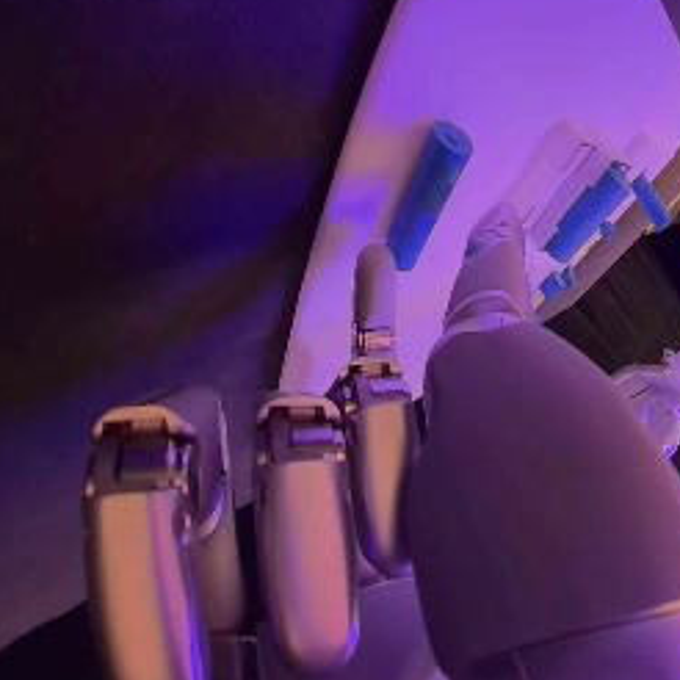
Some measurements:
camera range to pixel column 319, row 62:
3.3 inches.
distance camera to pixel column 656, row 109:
6.6 inches.
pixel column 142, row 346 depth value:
5.0 inches.
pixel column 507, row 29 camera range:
3.5 inches.
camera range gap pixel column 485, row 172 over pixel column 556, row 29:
2.0 inches.
